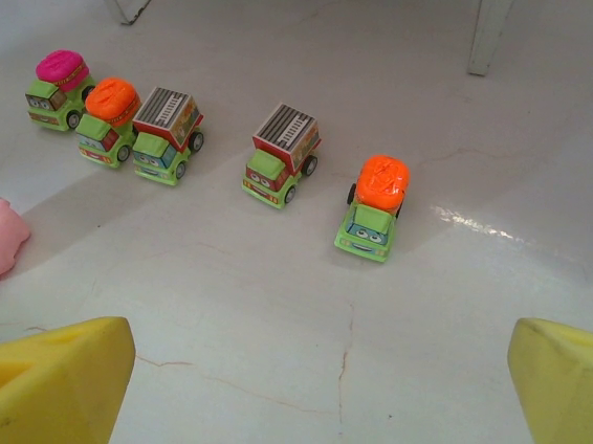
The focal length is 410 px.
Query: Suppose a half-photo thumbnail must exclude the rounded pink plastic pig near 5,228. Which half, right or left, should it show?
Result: right
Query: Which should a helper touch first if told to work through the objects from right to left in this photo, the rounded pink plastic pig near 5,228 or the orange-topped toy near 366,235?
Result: the orange-topped toy
